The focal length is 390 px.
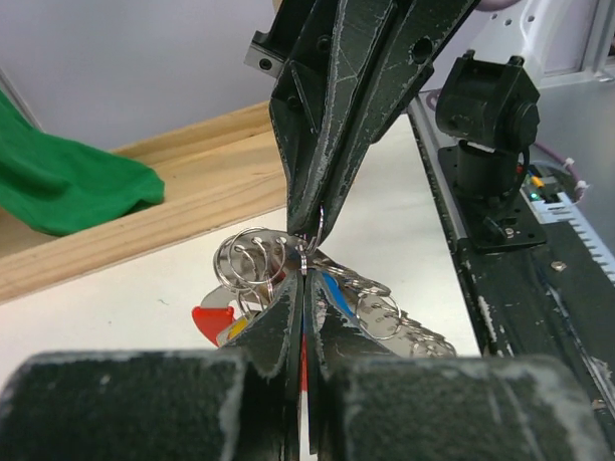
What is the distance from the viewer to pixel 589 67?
2.043 ft

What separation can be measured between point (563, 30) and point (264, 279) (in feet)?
2.289

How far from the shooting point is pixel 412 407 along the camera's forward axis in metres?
0.032

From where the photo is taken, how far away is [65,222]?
0.504m

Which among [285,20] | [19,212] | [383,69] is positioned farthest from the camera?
[19,212]

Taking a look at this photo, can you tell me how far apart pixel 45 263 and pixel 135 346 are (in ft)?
0.562

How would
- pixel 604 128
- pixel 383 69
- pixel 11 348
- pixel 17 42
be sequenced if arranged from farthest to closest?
pixel 17 42 → pixel 604 128 → pixel 11 348 → pixel 383 69

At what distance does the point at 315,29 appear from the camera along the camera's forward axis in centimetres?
15.7

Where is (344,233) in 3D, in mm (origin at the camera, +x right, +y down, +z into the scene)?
(42, 3, 451)

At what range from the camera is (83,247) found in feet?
1.501

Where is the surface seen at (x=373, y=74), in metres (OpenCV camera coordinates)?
(0.024, -0.056, 0.139)

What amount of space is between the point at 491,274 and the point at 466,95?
169 mm

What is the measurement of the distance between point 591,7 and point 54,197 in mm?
823

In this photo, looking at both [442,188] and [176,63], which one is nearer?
[442,188]

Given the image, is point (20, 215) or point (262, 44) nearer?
point (262, 44)

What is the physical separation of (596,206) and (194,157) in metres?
0.561

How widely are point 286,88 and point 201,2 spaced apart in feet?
1.796

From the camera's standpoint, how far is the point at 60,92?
714 mm

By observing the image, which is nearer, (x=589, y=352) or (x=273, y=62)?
(x=273, y=62)

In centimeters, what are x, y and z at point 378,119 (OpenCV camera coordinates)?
(2.6, -4.0, 14.1)

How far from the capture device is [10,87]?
707 mm

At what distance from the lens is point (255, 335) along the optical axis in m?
0.086

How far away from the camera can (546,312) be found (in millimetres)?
324
